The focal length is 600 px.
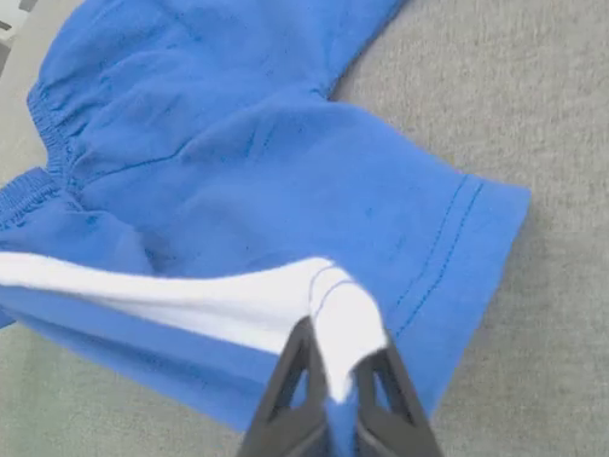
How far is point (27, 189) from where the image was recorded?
34.7cm

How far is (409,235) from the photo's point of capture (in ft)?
0.598

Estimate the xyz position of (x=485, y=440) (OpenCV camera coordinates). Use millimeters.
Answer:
(55, 64, 176)

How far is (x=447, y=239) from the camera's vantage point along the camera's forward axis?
17.6 centimetres

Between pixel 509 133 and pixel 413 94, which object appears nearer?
pixel 509 133

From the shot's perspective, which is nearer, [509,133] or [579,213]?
[579,213]

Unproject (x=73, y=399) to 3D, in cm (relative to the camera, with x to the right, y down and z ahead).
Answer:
(-13.2, 9.8, 33.8)

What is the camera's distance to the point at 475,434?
17.8 centimetres

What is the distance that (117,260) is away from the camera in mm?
270

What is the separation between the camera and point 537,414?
6.61 inches

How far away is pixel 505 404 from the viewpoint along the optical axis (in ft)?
0.573

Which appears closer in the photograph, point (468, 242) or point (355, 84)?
point (468, 242)

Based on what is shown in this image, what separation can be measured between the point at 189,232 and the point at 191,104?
0.070 meters

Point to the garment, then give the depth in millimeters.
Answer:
[198,123], 290 millimeters

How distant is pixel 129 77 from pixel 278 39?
0.336 ft

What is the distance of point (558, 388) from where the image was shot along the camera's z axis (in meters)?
0.166

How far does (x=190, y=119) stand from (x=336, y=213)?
0.392 ft

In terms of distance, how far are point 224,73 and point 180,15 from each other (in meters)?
0.052
